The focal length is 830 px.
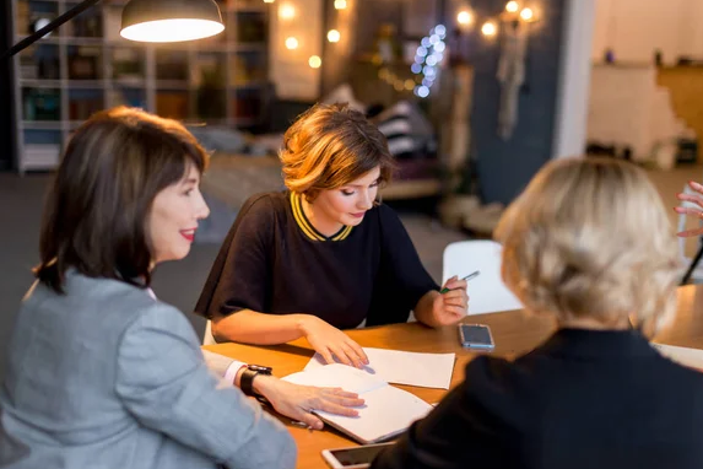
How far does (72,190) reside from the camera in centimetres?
120

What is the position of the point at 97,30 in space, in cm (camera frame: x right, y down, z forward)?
(-257, -207, 838)

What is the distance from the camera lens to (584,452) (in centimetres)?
100

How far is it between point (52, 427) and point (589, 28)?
5.40 metres

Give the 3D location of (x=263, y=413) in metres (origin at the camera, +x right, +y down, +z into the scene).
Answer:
(-0.14, 0.29, 1.34)

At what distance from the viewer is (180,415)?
122 cm

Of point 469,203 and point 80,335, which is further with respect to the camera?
point 469,203

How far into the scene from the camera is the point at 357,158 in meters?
1.98

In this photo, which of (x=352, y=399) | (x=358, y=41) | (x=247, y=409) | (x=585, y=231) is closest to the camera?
(x=585, y=231)

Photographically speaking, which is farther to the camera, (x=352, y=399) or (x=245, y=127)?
(x=245, y=127)

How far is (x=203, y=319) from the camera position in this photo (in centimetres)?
435

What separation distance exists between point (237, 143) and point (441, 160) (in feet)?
5.80

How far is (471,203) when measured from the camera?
6.51m

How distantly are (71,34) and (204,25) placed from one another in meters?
7.02

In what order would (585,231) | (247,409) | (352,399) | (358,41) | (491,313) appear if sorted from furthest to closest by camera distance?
(358,41), (491,313), (352,399), (247,409), (585,231)

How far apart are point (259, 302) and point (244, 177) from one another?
14.0 ft

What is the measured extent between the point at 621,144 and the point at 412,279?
8.11m

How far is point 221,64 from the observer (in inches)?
352

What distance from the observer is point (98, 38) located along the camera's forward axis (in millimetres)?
8390

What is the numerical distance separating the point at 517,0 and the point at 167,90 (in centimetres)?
428

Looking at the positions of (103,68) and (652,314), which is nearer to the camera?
(652,314)

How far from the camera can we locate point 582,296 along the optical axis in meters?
1.05

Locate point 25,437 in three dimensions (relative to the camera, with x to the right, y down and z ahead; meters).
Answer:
(-0.48, 0.30, 1.22)
